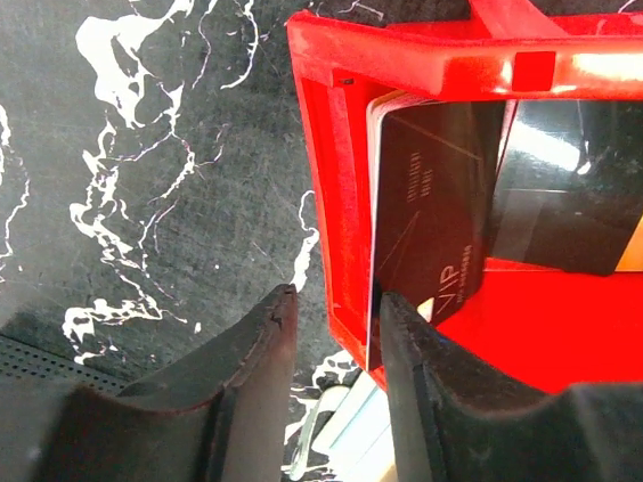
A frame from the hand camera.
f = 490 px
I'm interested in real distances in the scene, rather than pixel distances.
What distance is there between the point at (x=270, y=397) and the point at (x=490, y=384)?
1.7 inches
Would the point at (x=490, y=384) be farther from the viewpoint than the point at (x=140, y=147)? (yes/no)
No
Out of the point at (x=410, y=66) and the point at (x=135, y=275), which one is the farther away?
The point at (x=135, y=275)
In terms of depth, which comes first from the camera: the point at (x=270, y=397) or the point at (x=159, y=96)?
The point at (x=270, y=397)
